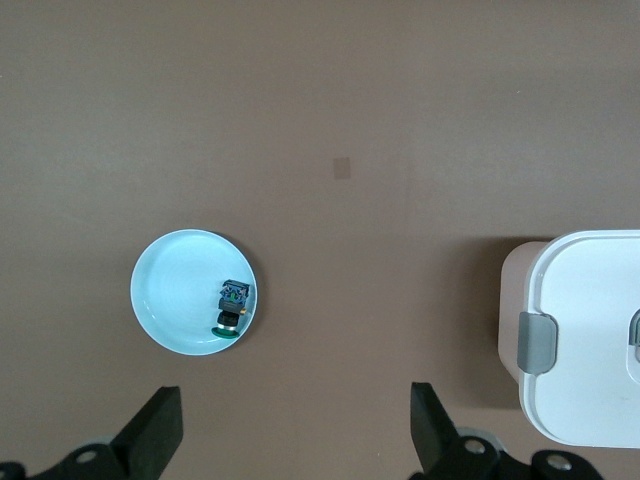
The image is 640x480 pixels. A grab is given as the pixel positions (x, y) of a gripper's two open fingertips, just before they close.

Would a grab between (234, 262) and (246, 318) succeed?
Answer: No

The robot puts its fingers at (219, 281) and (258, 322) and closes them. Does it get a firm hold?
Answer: Yes

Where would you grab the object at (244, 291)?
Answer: [[212, 318], [233, 350]]

